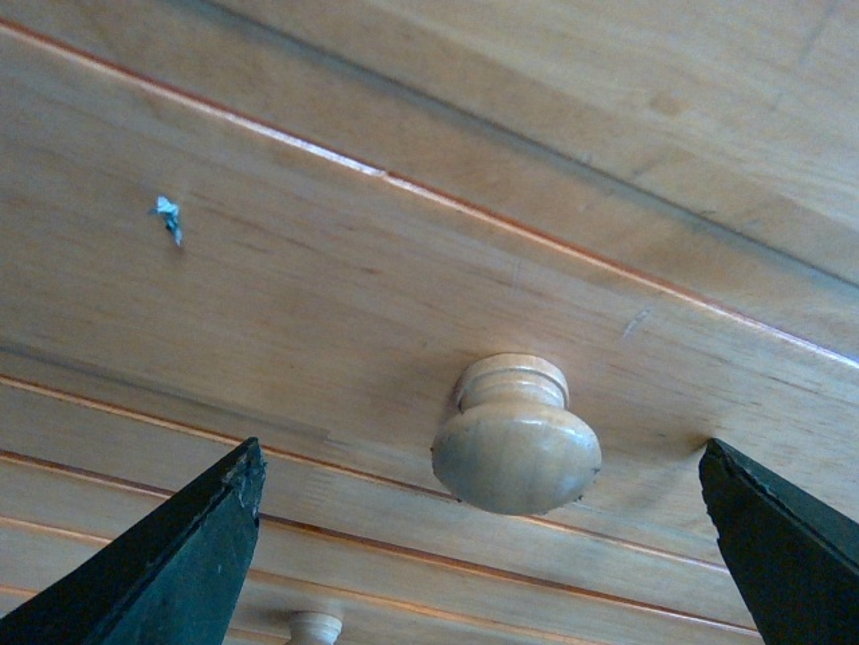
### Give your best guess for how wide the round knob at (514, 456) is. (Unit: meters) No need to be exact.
0.02 m

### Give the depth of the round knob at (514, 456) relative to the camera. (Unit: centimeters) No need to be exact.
8 cm

